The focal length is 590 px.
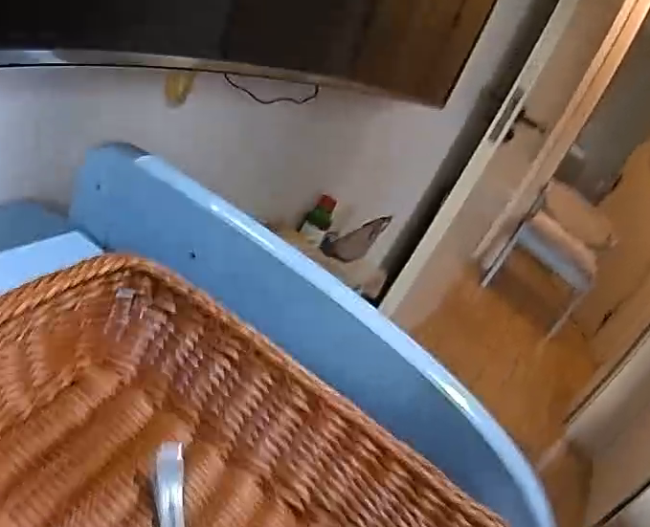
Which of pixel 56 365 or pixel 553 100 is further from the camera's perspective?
pixel 553 100

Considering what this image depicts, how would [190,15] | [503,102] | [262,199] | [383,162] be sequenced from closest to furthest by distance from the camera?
[190,15] → [262,199] → [383,162] → [503,102]

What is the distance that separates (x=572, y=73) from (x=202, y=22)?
1635 millimetres

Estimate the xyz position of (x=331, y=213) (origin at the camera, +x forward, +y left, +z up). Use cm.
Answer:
(98.5, -1.3, 8.3)

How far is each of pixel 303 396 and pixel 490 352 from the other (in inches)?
88.58

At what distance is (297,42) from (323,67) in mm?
62

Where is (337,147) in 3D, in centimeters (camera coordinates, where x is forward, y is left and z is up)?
(91.4, -2.4, 18.0)

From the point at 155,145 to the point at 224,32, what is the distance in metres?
0.209

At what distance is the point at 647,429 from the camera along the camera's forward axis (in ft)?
6.278

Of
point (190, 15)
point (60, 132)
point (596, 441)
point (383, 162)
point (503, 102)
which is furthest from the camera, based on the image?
point (596, 441)

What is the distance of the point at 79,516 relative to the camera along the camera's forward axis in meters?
0.217

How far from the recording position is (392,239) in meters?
1.599

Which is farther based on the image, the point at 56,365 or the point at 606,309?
the point at 606,309

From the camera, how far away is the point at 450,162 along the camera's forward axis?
1.606m

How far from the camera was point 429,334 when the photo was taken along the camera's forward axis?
7.305 ft

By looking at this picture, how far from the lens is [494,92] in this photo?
1508 mm

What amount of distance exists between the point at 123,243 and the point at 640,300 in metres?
3.172

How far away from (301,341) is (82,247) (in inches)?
7.09

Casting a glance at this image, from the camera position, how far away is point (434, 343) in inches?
85.95

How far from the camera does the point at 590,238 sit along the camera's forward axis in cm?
312.5

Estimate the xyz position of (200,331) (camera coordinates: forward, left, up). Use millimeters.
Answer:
(308, 66, -36)

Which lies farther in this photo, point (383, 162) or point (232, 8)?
point (383, 162)

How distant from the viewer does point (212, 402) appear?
30.3 cm
